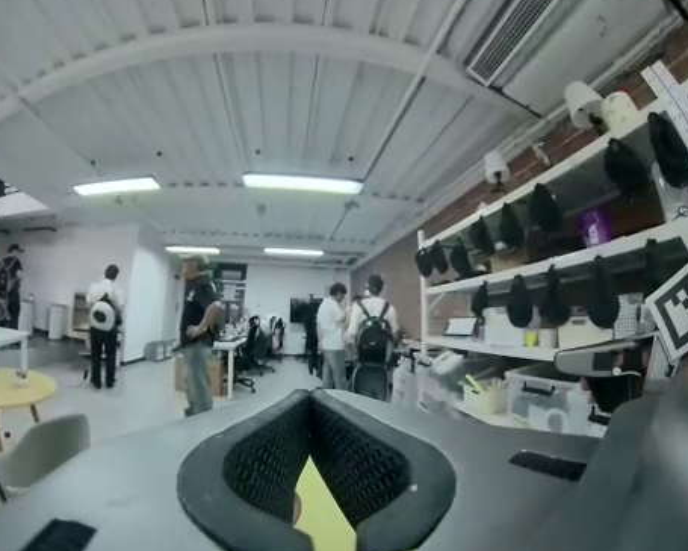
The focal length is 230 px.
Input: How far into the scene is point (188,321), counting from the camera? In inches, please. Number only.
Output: 64.0
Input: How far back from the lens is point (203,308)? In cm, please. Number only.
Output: 164.8
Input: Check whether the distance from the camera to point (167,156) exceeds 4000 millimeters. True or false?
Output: False.
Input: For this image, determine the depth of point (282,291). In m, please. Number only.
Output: 5.343
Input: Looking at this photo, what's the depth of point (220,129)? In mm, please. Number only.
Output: 1754
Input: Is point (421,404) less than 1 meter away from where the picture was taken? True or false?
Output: False.
